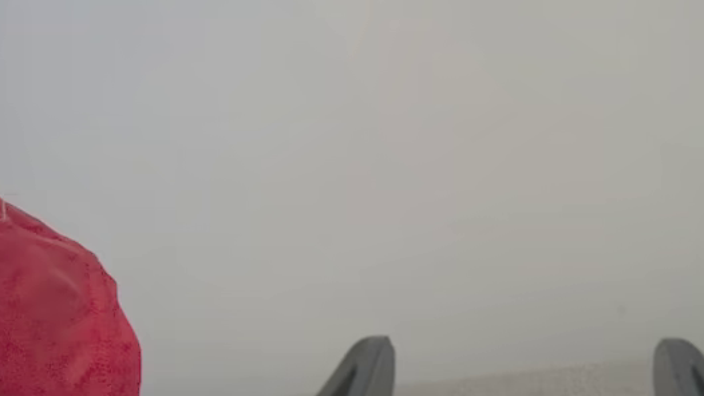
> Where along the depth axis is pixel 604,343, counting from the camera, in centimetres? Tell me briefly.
Roughly 63.0cm.
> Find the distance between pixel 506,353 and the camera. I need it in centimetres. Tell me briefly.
65.3cm.
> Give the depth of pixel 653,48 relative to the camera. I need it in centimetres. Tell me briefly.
54.6cm or so.
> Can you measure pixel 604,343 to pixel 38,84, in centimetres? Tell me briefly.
About 56.9cm apart.
